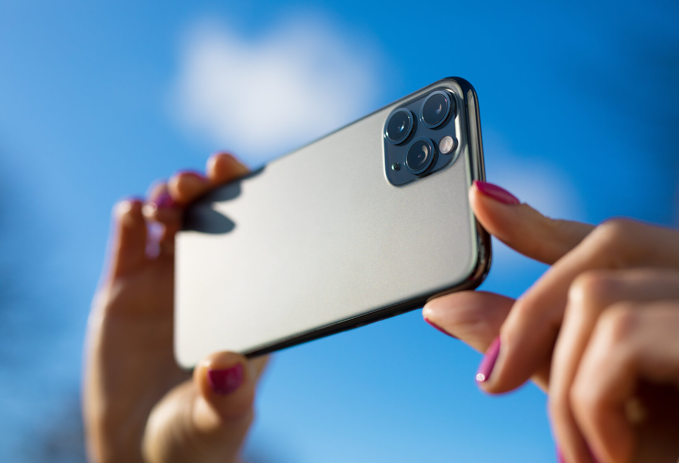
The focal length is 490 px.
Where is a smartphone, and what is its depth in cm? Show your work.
Position in the image: (337, 232)
Endpoints: (174, 324), (481, 148)
Size in pixels = √((481 - 174)² + (324 - 148)²) = 354 px
Real size ≈ 13.2 cm
Distance from the camera = focal length × real size / size in pixels = 490 × 13.2 / 354 = 18.3 cm
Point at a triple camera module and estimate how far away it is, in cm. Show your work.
Position in the image: (420, 137)
Endpoints: (392, 183), (447, 90)
Size in pixels = √((447 - 392)² + (183 - 90)²) = 108 px
Real size ≈ 3.6 cm
Distance from the camera = focal length × real size / size in pixels = 490 × 3.6 / 108 = 16.3 cm
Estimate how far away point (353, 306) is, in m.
0.168
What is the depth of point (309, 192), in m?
0.202
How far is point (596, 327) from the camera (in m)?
0.106
